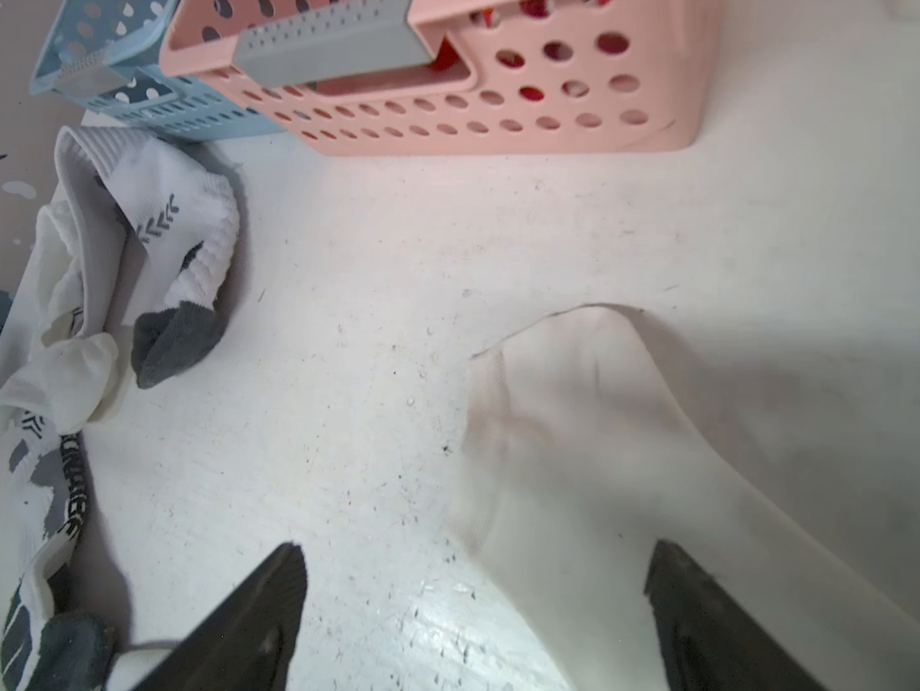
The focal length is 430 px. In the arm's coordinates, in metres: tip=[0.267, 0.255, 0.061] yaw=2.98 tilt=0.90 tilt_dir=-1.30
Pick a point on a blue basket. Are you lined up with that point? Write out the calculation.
Blue basket: at (201, 116)
Where the gripper would land, going straight down: (554, 537)
Offset right in the picture ≈ -0.211 m
Offset up in the picture ≈ 0.220 m
Picture right, in the arm's axes = (cos(yaw), sin(yaw)) = (cos(2.98), sin(2.98)) = (-0.987, 0.161)
Picture up, in the arm's axes = (-sin(yaw), cos(yaw)) = (-0.161, -0.987)
Move = offset right × picture right + offset up × picture up = -0.211 × (-0.987, 0.161) + 0.220 × (-0.161, -0.987) = (0.173, -0.251) m
New position = tip + move = (0.267, 0.255) + (0.173, -0.251) = (0.440, 0.004) m
Length of the move = √(0.173² + (-0.251)²) = 0.305 m
Lined up (within 0.02 m)? 0.305 ≥ 0.02, so no
